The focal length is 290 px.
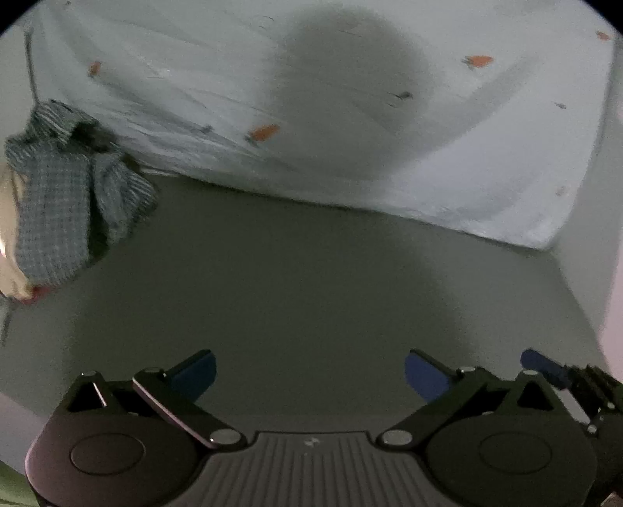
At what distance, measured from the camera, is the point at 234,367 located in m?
0.359

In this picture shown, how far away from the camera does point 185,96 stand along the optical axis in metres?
0.495

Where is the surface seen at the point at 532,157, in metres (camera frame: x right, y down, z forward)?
(0.559, -0.307, 0.539)

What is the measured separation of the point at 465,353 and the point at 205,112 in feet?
2.273

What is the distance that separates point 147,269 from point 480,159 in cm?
74.7

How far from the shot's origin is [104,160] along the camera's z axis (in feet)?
1.332

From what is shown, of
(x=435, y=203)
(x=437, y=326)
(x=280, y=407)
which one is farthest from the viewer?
(x=435, y=203)

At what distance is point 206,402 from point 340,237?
1.289 feet

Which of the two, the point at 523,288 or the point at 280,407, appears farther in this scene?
the point at 523,288

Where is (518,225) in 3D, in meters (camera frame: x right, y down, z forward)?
(0.614, -0.155, 0.702)

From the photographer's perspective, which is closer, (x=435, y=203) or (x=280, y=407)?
(x=280, y=407)

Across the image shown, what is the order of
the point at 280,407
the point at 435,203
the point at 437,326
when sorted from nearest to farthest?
the point at 280,407
the point at 437,326
the point at 435,203

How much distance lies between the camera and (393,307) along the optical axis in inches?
18.48

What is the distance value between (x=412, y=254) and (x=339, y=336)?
26.7cm

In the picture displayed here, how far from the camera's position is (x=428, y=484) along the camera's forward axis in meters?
0.043

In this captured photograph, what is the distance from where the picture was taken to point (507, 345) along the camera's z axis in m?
0.456

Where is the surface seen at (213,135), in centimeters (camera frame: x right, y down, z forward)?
(-22.1, -31.3, 56.0)

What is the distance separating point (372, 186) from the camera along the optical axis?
0.649 m

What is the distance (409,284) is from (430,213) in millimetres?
284

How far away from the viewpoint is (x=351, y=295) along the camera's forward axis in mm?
474

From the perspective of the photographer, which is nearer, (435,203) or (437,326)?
(437,326)

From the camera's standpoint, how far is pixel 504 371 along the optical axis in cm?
41.3

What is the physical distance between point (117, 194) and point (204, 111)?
25.7cm
